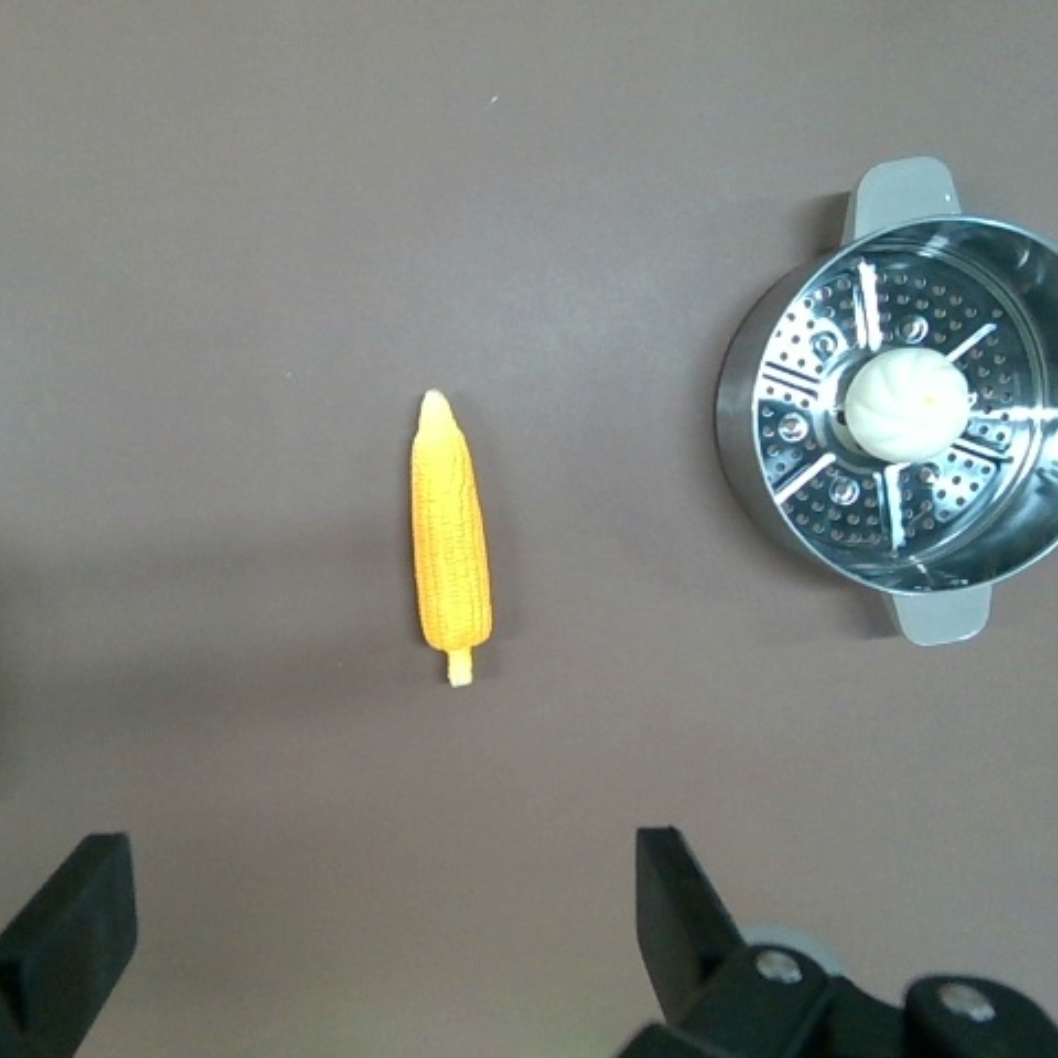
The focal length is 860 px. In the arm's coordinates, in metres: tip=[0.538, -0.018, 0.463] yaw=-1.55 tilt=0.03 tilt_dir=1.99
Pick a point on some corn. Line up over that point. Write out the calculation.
Corn: pixel (450, 549)
Going straight down, the gripper lands at: (441, 541)
Offset right in the image ~ 0.006 m
Offset up in the image ~ -0.006 m
Image right, in the arm's axes = (cos(yaw), sin(yaw)) = (cos(-1.55), sin(-1.55)) = (0.021, -1.000)
Image up, in the arm's axes = (-sin(yaw), cos(yaw)) = (1.000, 0.021)
Move = offset right * image right + offset up * image up = 0.006 * (0.021, -1.000) + (-0.006) * (1.000, 0.021) = (-0.006, -0.006) m
Target = tip + move = (0.538, -0.018) + (-0.006, -0.006) = (0.532, -0.024) m
Length of the move = sqrt((-0.006)**2 + (-0.006)**2) = 0.008 m
Lined up before moving (within 0.02 m)? 0.008 < 0.02, so yes
